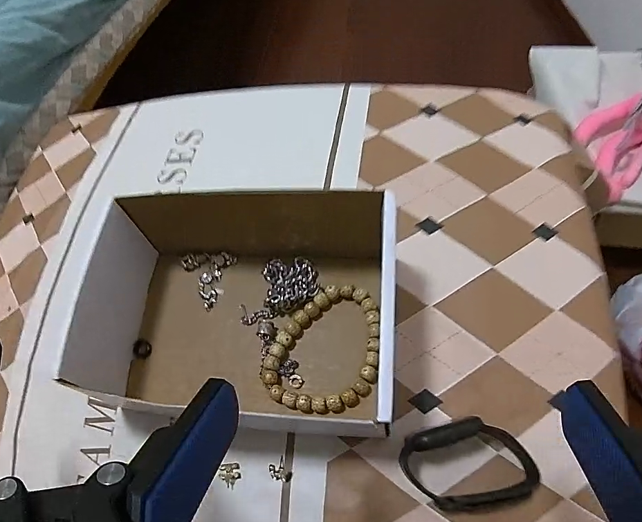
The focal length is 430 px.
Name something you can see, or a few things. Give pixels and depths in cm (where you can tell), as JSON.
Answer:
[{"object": "black band", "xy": [468, 464]}, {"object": "open cardboard box", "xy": [91, 300], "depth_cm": 23.0}, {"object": "thinner silver chain", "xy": [209, 272]}, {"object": "small dark ring", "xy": [142, 347]}, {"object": "wooden bead bracelet", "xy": [333, 349]}, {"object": "checkered cloth", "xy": [505, 239], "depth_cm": 27.5}]

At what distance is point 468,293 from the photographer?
0.261 meters

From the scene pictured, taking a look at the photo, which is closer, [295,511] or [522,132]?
[295,511]

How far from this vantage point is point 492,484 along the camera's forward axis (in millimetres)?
201

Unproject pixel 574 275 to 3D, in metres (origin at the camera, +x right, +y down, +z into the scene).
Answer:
(0.170, 0.009, 0.252)

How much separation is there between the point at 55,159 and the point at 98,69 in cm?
26.9

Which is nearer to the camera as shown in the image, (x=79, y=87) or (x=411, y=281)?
(x=411, y=281)

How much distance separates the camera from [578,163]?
360 mm

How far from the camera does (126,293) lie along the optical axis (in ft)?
0.877

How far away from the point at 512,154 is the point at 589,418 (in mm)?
277

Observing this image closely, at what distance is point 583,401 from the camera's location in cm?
8.6

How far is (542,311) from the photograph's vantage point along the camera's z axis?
0.803ft

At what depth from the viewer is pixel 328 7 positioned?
131.1 cm

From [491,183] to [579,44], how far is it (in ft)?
3.864

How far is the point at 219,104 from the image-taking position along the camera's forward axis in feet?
1.283

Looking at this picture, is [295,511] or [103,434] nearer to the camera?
[295,511]

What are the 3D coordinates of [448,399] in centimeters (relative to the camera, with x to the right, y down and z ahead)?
(7.2, 8.1, 23.0)

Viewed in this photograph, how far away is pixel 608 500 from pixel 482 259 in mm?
217
